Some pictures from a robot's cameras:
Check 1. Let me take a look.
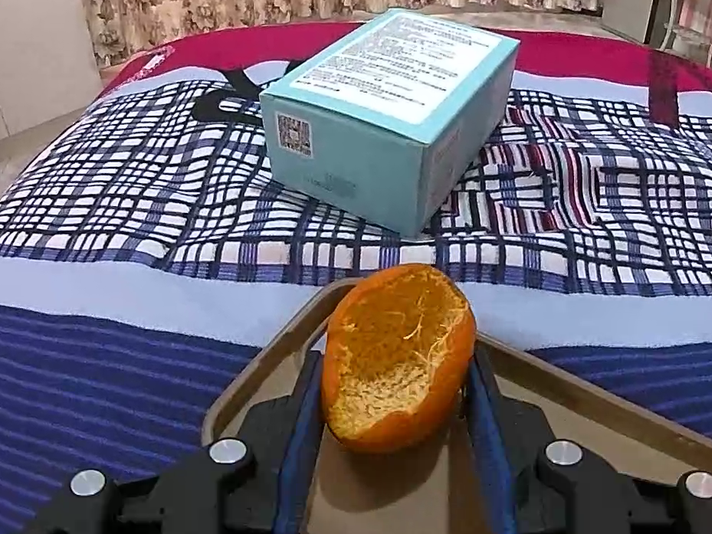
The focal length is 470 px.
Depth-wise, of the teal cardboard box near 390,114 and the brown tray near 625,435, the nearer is the brown tray.
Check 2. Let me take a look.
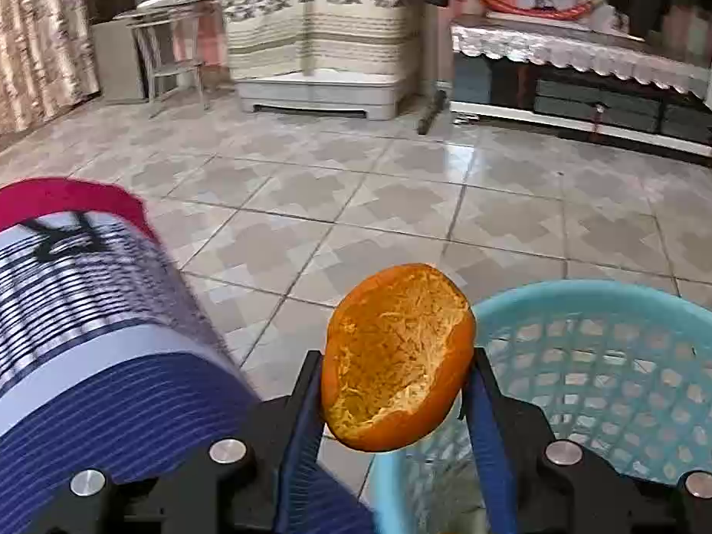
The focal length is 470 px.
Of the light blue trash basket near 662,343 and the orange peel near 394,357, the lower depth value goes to the orange peel.
